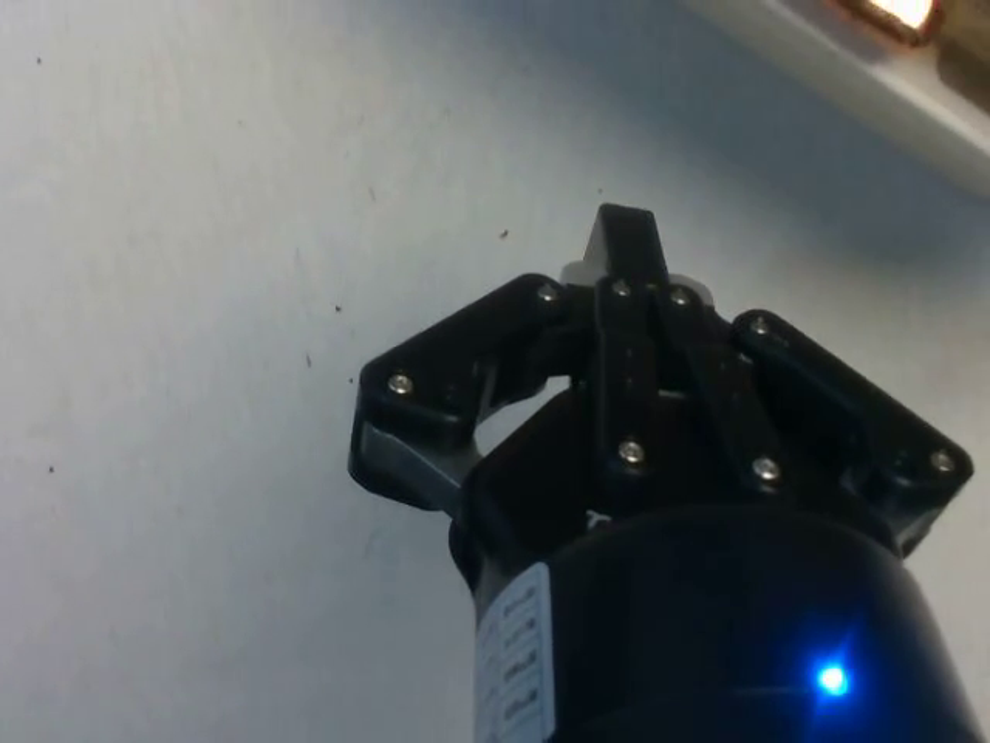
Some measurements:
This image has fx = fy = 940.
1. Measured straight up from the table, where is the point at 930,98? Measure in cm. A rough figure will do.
About 13 centimeters.
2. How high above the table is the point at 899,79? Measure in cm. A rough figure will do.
About 13 centimeters.
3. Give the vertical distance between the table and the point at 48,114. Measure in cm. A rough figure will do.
About 0 centimeters.
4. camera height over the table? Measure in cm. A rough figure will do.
About 37 centimeters.
